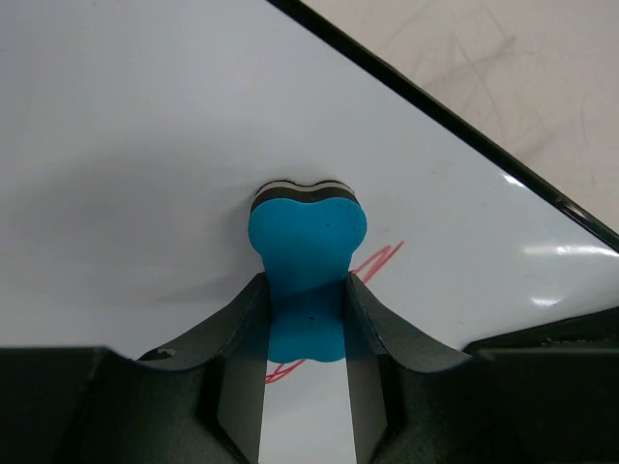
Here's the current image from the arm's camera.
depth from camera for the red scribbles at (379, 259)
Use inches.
6.1 inches.
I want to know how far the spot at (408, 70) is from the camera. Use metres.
0.304 metres.
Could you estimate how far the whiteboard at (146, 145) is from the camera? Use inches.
5.2 inches.
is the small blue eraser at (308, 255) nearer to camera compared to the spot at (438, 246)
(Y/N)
Y.
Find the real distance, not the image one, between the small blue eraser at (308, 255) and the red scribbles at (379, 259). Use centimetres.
3.8 centimetres.
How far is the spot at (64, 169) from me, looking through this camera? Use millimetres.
136 millimetres.
